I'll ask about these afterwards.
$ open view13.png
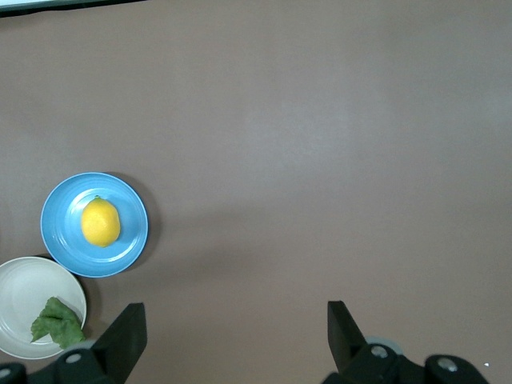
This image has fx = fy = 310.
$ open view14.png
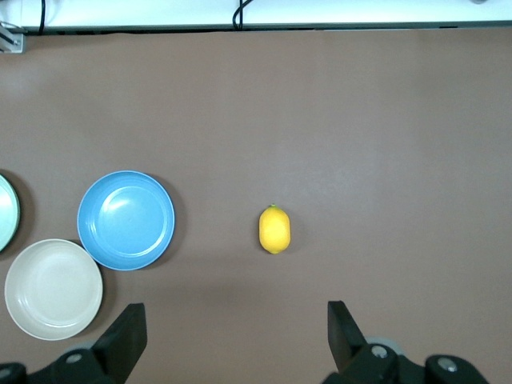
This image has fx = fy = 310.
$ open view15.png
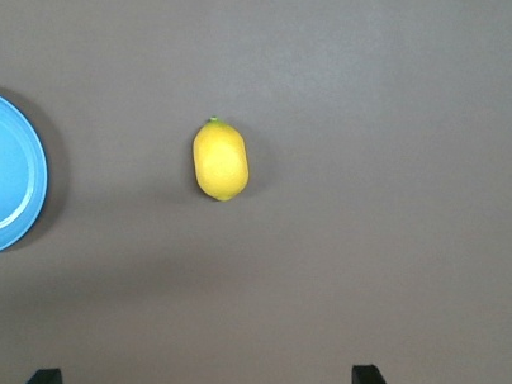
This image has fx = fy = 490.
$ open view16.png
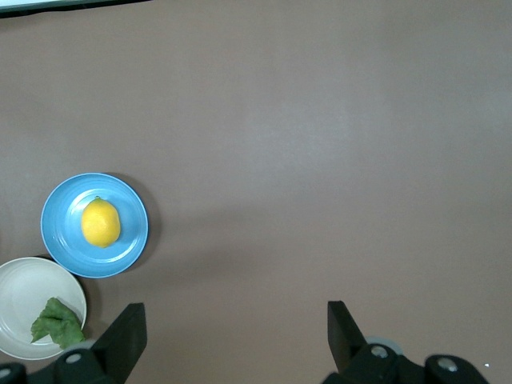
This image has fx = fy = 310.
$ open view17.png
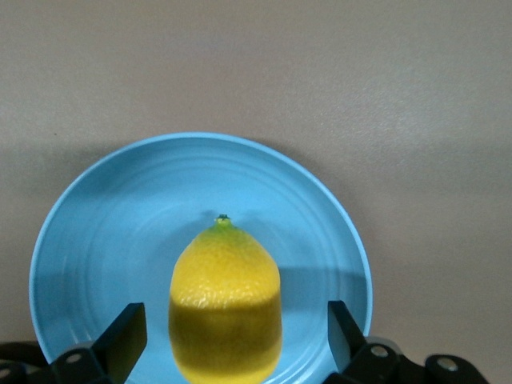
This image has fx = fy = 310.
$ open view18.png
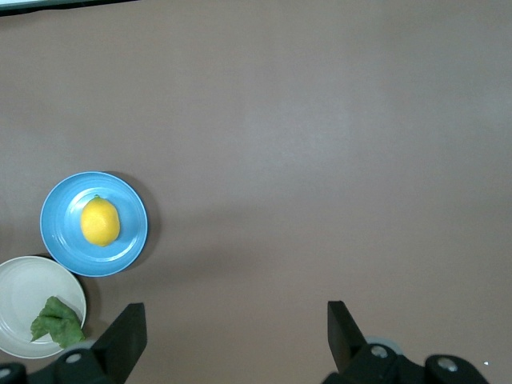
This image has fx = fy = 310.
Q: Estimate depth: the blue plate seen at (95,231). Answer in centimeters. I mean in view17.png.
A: 17.9 cm.
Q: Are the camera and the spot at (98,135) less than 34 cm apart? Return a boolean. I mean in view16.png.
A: False
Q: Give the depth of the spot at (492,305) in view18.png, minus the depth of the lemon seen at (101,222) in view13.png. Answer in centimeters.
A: 8.8 cm.
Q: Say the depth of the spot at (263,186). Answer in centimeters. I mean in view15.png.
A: 58.2 cm.
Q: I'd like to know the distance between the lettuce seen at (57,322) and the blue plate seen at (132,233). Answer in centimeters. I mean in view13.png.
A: 21.9 cm.
